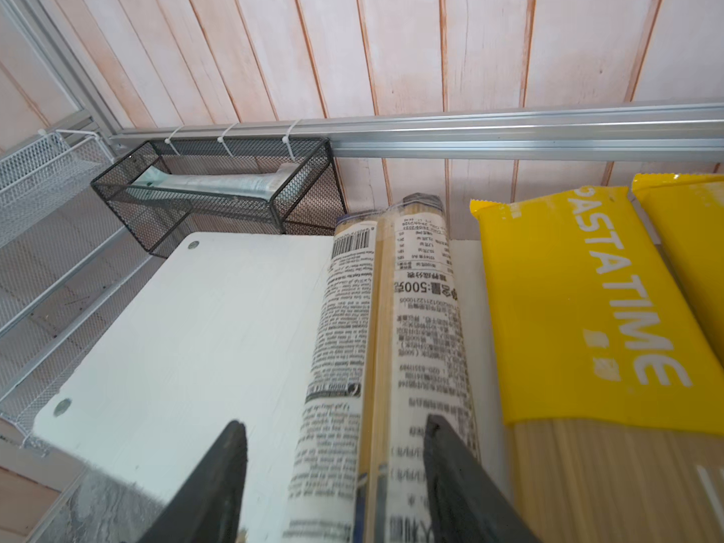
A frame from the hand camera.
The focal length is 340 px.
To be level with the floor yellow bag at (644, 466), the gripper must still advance 0.008 m.
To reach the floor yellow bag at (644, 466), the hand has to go right.
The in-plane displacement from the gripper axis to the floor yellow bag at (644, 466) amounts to 0.109 m right and 0.027 m down.
